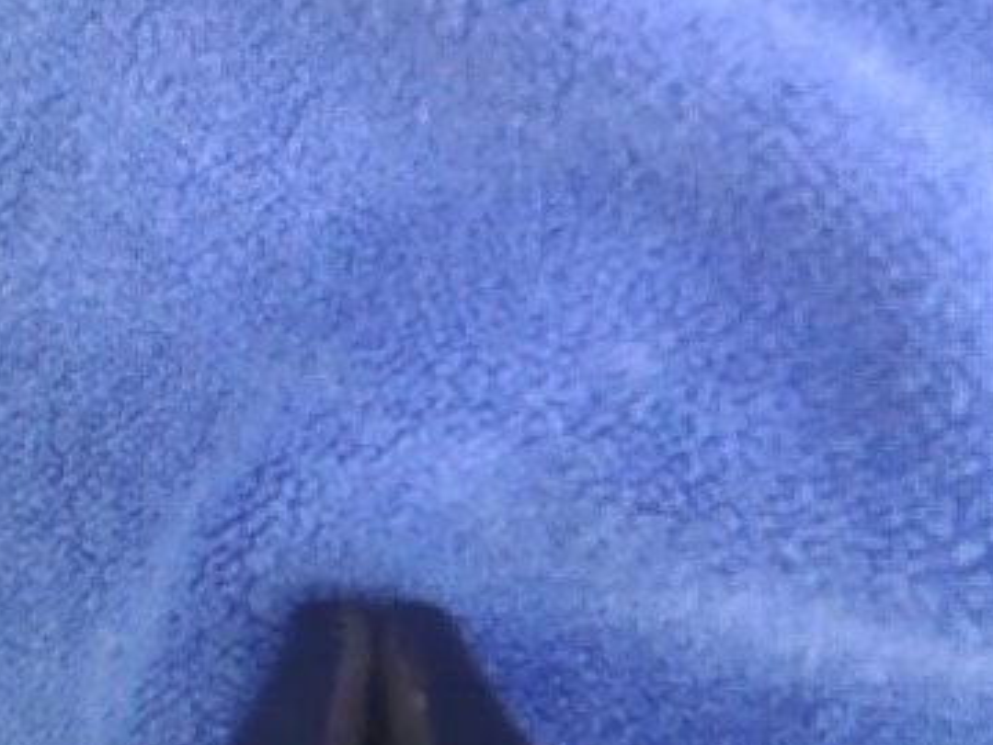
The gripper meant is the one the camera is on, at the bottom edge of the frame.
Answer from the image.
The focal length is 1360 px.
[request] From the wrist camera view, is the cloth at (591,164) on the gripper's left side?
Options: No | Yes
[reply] No
